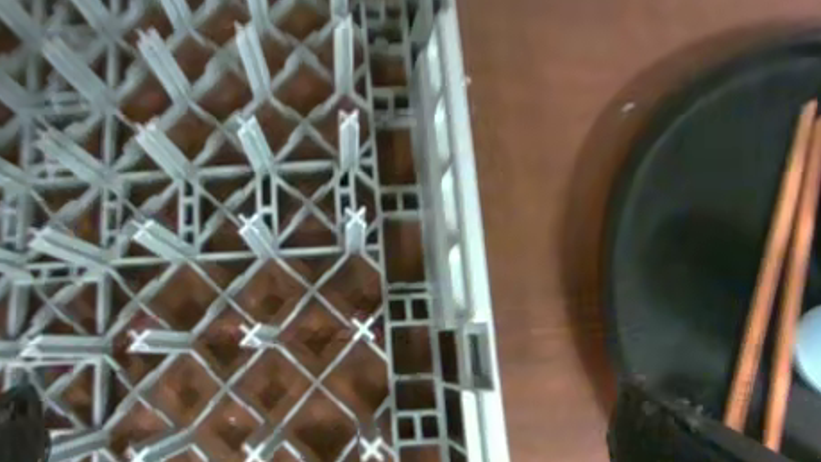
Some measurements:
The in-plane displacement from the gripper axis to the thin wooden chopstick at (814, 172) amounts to 0.309m to the right and 0.069m down.
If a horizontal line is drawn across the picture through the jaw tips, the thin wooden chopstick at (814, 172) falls above it.
